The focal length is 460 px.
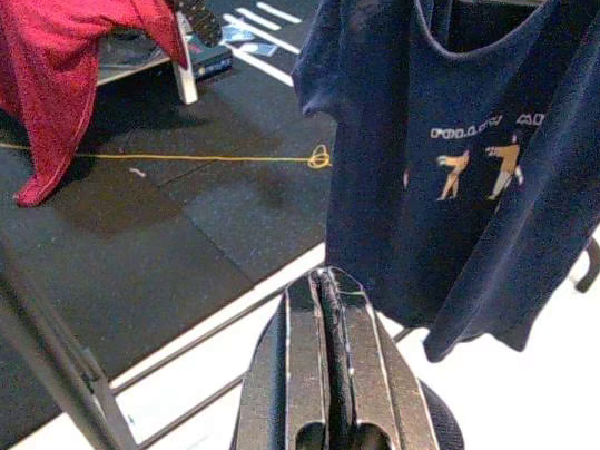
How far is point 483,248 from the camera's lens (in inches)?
20.24

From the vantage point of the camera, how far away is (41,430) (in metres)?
0.823

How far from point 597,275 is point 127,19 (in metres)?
1.254

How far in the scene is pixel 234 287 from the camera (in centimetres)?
102.3

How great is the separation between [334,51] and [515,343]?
1.632ft

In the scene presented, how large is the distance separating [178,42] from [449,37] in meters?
0.938

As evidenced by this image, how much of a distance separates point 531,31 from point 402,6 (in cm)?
10.9

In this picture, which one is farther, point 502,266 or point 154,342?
point 154,342

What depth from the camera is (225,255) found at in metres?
1.085

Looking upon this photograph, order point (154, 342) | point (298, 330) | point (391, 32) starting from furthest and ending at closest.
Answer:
point (154, 342) → point (391, 32) → point (298, 330)

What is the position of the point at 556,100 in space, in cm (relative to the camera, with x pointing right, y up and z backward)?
(22.1, 10.7, -39.8)

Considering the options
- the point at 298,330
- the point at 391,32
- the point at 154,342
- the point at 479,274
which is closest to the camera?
the point at 298,330

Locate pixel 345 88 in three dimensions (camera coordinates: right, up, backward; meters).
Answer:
(0.043, 0.130, -0.437)

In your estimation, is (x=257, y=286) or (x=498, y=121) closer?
(x=498, y=121)

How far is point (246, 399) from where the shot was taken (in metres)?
0.075

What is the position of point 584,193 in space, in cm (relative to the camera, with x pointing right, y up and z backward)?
(29.5, 3.3, -47.7)

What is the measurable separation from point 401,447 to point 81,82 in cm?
121.5

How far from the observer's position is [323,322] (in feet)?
0.288

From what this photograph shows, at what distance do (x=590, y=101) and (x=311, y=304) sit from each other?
0.418 m

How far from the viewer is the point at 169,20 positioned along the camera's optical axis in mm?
1138

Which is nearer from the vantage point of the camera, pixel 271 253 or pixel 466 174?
pixel 466 174

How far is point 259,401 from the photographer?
0.242 feet

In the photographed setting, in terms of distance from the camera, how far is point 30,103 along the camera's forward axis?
1.083 m
